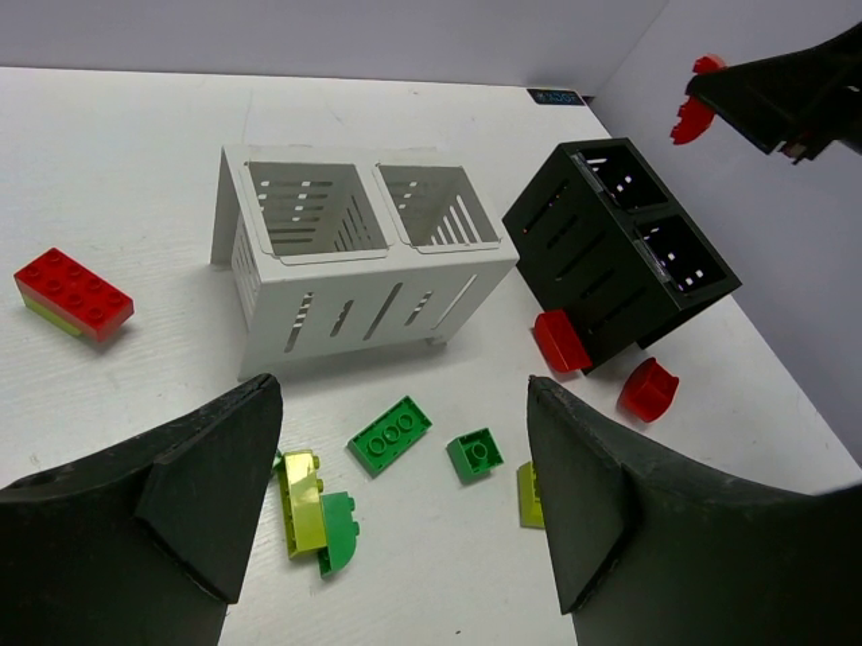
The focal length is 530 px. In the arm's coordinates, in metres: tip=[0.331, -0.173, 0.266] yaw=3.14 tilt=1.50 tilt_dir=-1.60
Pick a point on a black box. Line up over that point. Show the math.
Black box: pixel (614, 255)
Where the gripper would land: (262, 560)
Offset right in the image ≈ 0.245 m
Offset up in the image ≈ 0.250 m
Image right, in the arm's axes = (cos(yaw), sin(yaw)) = (cos(3.14), sin(3.14)) = (-1.000, 0.002)
Image up, in the arm's axes = (-sin(yaw), cos(yaw)) = (-0.002, -1.000)
Move = offset right * image right + offset up * image up = 0.245 * (-1.000, 0.002) + 0.250 * (-0.002, -1.000) = (-0.245, -0.250) m
New position = tip + move = (0.331, -0.173) + (-0.245, -0.250) = (0.086, -0.423) m
Length of the move = sqrt((-0.245)^2 + (-0.250)^2) = 0.350 m
Lined up to begin with (within 0.02 m)? 0.350 >= 0.02, so no
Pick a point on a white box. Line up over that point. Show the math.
White box: pixel (379, 272)
Where the gripper would land: (262, 560)
Offset right in the image ≈ 0.026 m
Offset up in the image ≈ 0.147 m
Image right, in the arm's axes = (cos(yaw), sin(yaw)) = (cos(3.14), sin(3.14)) = (-1.000, 0.002)
Image up, in the arm's axes = (-sin(yaw), cos(yaw)) = (-0.002, -1.000)
Move = offset right * image right + offset up * image up = 0.026 * (-1.000, 0.002) + 0.147 * (-0.002, -1.000) = (-0.026, -0.147) m
New position = tip + move = (0.331, -0.173) + (-0.026, -0.147) = (0.305, -0.320) m
Length of the move = sqrt((-0.026)^2 + (-0.147)^2) = 0.149 m
Lined up to begin with (within 0.02 m)? 0.149 >= 0.02, so no
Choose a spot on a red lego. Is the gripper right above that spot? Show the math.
Red lego: pixel (63, 288)
Where the gripper would land: (262, 560)
Offset right in the image ≈ -0.160 m
Offset up in the image ≈ 0.146 m
Image right, in the arm's axes = (cos(yaw), sin(yaw)) = (cos(3.14), sin(3.14)) = (-1.000, 0.002)
Image up, in the arm's axes = (-sin(yaw), cos(yaw)) = (-0.002, -1.000)
Move = offset right * image right + offset up * image up = -0.160 * (-1.000, 0.002) + 0.146 * (-0.002, -1.000) = (0.160, -0.146) m
New position = tip + move = (0.331, -0.173) + (0.160, -0.146) = (0.491, -0.319) m
Length of the move = sqrt(0.160^2 + (-0.146)^2) = 0.217 m
Lined up (within 0.02 m)? 0.217 >= 0.02, so no
